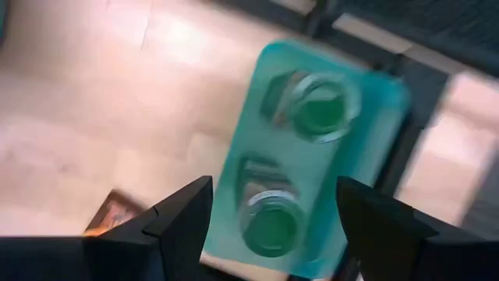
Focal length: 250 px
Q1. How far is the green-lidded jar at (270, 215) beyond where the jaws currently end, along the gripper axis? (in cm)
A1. about 4.2 cm

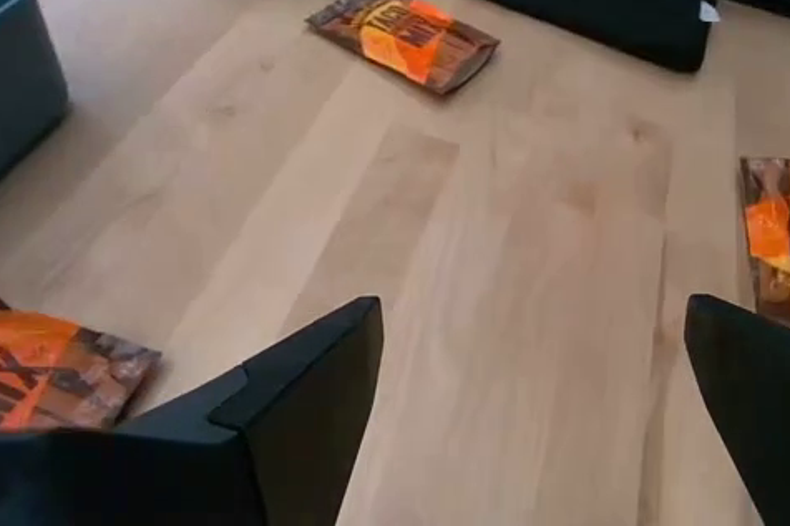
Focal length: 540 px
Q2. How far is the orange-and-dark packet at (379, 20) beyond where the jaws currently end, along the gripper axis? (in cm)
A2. about 33.1 cm

